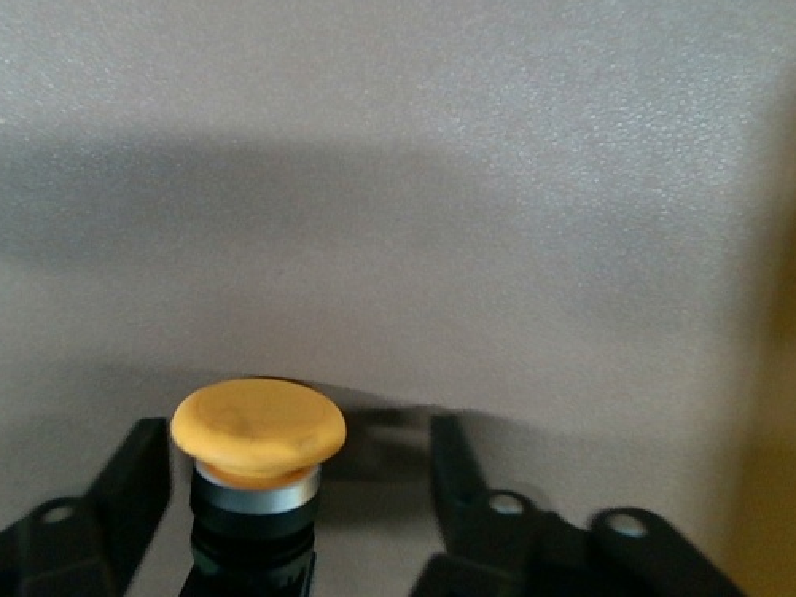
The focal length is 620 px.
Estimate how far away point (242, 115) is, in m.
0.151
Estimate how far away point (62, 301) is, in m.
0.159
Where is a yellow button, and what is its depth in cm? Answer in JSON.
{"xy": [260, 433], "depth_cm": 12.8}
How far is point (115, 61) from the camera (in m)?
0.152
